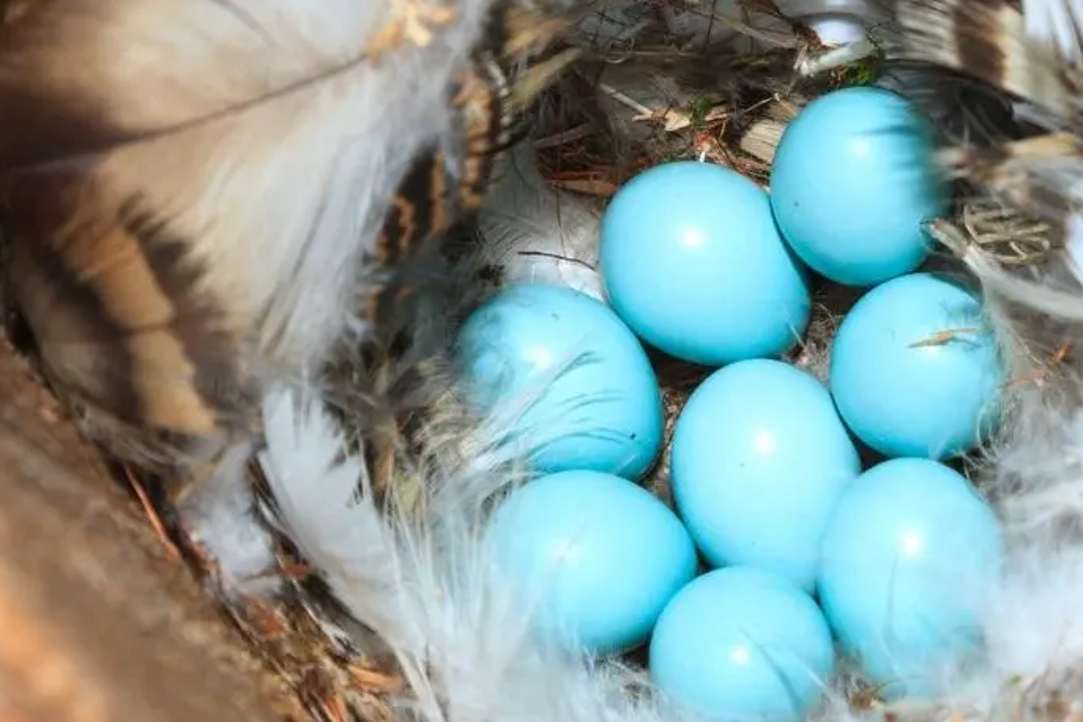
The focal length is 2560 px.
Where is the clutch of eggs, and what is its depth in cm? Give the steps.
Pixel: (751, 429)
Edges: (705, 716), (812, 103)
Apparent span = √((812 - 705)² + (716 - 103)²) = 622 px
True span ≈ 5.3 cm
Depth = focal length · true span / apparent span = 2560 · 5.3 / 622 = 21.8 cm
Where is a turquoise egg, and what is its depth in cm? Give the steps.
Pixel: (908, 571)
Edges: (894, 692), (922, 457)
Apparent span = √((922 - 894)² + (692 - 457)²) = 237 px
True span ≈ 1.9 cm
Depth = focal length · true span / apparent span = 2560 · 1.9 / 237 = 20.5 cm
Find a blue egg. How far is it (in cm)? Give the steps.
Pixel: (760, 467)
Edges: (754, 360), (766, 569)
Apparent span = √((766 - 754)² + (569 - 360)²) = 209 px
True span ≈ 1.8 cm
Depth = focal length · true span / apparent span = 2560 · 1.8 / 209 = 22.0 cm
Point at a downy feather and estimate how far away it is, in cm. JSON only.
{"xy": [207, 144], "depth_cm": 19.3}
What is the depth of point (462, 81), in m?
0.20
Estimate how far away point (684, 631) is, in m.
0.21
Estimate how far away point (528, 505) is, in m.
0.21
